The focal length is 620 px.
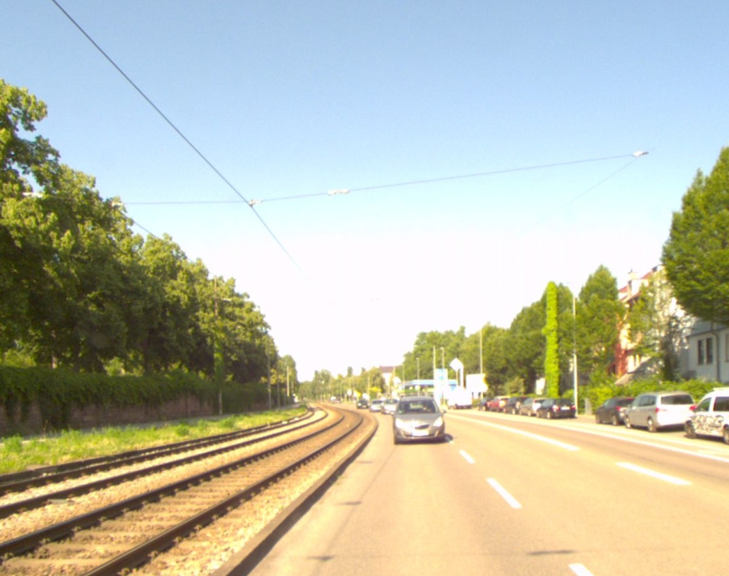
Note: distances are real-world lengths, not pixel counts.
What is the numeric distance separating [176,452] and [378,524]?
12349 mm

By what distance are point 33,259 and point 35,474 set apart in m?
20.5

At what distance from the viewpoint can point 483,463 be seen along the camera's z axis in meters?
14.3

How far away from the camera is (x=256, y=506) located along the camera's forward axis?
9.65 metres

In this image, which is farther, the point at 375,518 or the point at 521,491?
the point at 521,491

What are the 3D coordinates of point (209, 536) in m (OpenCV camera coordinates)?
(-1.95, 3.16, 7.58)

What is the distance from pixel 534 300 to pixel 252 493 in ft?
190

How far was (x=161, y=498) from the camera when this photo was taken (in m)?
10.1

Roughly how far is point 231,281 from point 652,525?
72568mm

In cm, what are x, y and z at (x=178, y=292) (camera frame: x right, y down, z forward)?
(-1477, 67, 5191)

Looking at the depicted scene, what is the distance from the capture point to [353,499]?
1002 centimetres

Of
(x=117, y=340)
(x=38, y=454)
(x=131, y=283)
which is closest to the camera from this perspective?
(x=38, y=454)

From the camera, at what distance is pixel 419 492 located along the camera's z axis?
10.3 m

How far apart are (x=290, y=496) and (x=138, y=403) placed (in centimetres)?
2921

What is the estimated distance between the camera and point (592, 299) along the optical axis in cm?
4571

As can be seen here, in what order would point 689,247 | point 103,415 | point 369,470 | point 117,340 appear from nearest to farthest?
point 369,470 → point 689,247 → point 103,415 → point 117,340

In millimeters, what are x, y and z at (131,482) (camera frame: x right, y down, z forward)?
(-4704, 3985, 12485)

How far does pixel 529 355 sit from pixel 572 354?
965 cm

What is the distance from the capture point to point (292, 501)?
9762mm

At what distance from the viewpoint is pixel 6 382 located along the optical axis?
2438cm

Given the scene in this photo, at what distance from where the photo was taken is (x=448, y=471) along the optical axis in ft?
44.1

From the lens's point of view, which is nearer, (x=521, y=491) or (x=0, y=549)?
(x=0, y=549)

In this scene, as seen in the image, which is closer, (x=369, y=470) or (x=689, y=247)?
(x=369, y=470)
